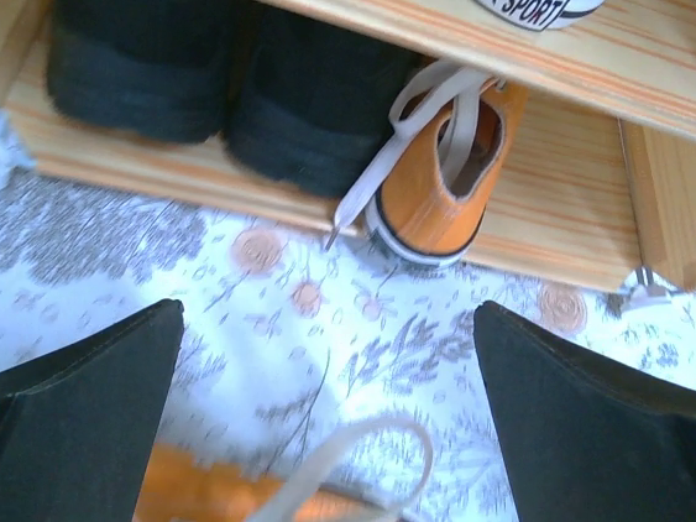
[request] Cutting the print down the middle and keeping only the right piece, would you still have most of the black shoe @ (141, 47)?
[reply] no
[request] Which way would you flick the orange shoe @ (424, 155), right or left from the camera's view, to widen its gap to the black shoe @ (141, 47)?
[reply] right
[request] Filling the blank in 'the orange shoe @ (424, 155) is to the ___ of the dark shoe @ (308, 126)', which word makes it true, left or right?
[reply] right
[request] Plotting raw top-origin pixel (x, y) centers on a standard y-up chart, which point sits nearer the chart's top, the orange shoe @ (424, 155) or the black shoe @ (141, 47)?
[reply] the orange shoe
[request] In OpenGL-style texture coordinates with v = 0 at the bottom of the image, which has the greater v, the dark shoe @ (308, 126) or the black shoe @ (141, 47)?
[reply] the black shoe
